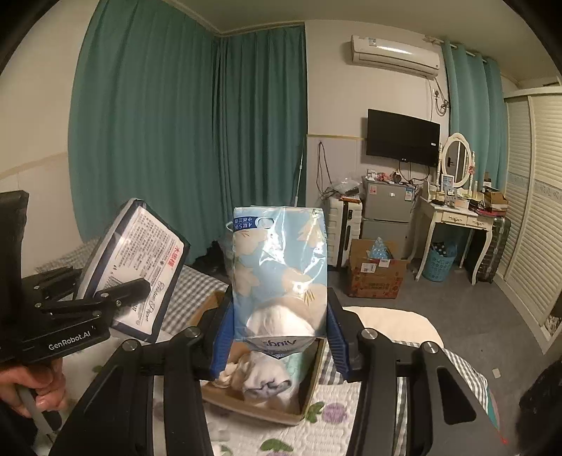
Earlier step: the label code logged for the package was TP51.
- How far away does the surface at (126, 195) sit from the point where this was shot? (Unit: feet) Format: JSON
- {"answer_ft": 3.6}
- How far from the camera would you say the open cardboard box at pixel (253, 407) is? (Unit: feet) Format: JSON
- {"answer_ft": 0.7}
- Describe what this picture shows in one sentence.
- Black robotic grippers are working over a bed, with one holding up a printed package above a cardboard box of soft items, in a bedroom with a dressing table and a television.
- closer to camera: the surface at (370, 181) or the light-blue tissue pack at pixel (281, 274)? Format: JSON
- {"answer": "light-blue tissue pack at pixel (281, 274)"}
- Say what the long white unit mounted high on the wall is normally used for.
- It is an air conditioner, used to cool the room.
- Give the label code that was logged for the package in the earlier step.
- The logged label code was TP51.
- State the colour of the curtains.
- The curtains are teal green.
